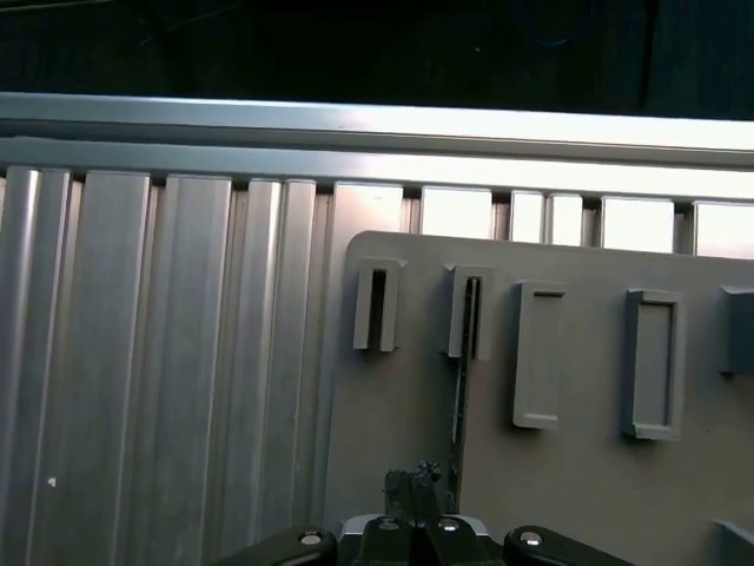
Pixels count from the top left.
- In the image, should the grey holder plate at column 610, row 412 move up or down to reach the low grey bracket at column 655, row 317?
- up
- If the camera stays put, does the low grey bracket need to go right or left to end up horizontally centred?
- left
